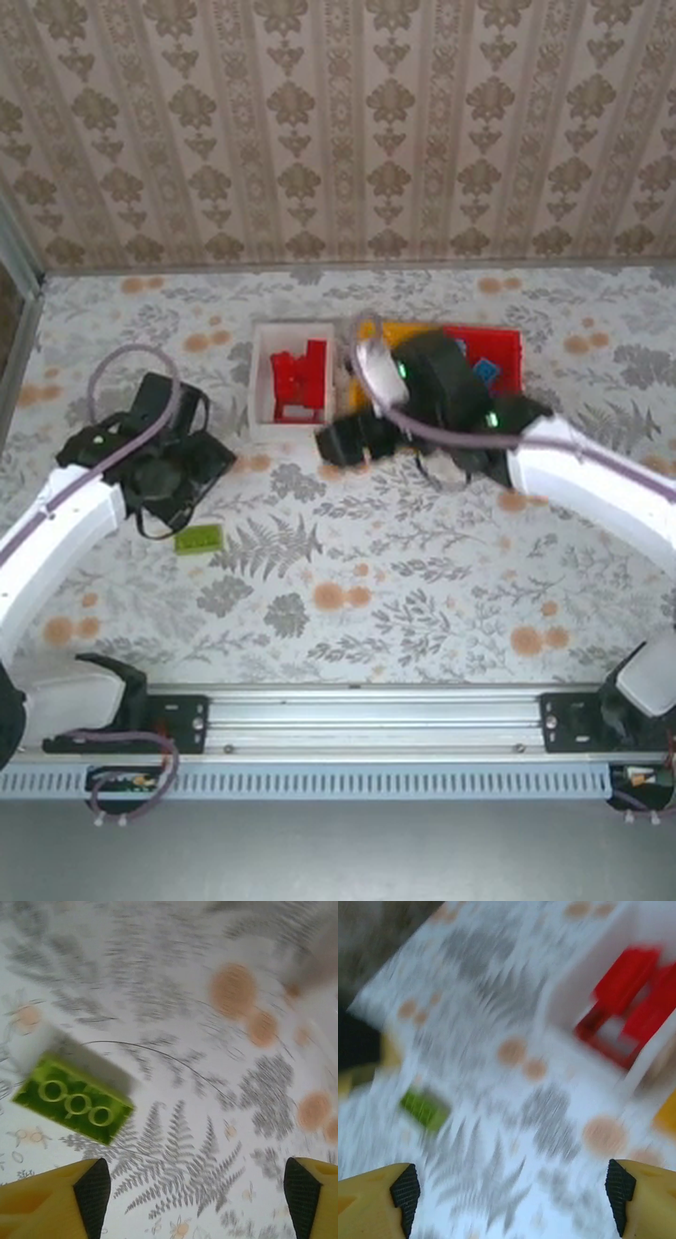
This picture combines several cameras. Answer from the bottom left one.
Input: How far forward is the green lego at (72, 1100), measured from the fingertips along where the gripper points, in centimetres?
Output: Estimated 7.1 centimetres.
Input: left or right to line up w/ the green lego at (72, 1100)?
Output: Left!
